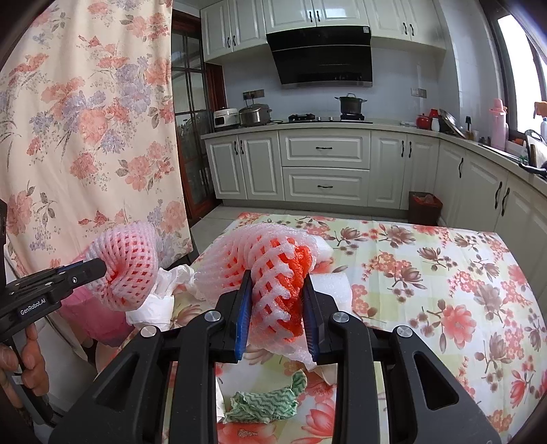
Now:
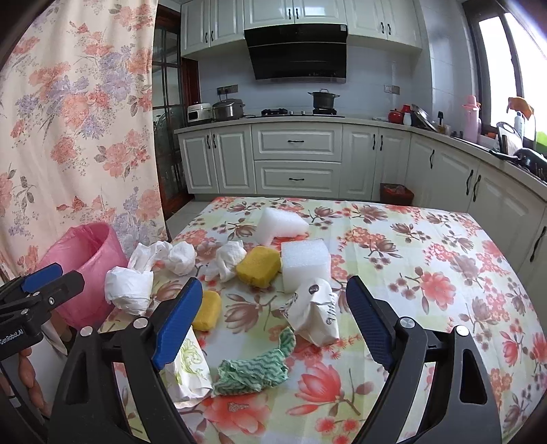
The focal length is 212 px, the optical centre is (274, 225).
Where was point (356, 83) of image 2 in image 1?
[383, 86]
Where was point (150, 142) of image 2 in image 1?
[174, 154]
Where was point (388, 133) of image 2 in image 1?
[416, 139]
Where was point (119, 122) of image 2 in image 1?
[140, 135]
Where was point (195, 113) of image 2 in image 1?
[221, 119]
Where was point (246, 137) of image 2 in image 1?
[273, 144]
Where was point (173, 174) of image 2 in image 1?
[201, 178]
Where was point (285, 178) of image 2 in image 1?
[313, 185]
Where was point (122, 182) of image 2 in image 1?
[145, 195]
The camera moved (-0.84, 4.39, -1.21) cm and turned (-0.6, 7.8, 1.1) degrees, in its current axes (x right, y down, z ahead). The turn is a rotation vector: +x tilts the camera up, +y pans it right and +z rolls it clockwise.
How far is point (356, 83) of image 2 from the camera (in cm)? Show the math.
Same point in image 1: (383, 86)
Lens distortion: too large to triangulate
Estimated depth ≈ 162.9 cm
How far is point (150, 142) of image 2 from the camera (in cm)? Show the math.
Same point in image 1: (174, 154)
Lens distortion: too large to triangulate
Estimated depth ≈ 63.4 cm
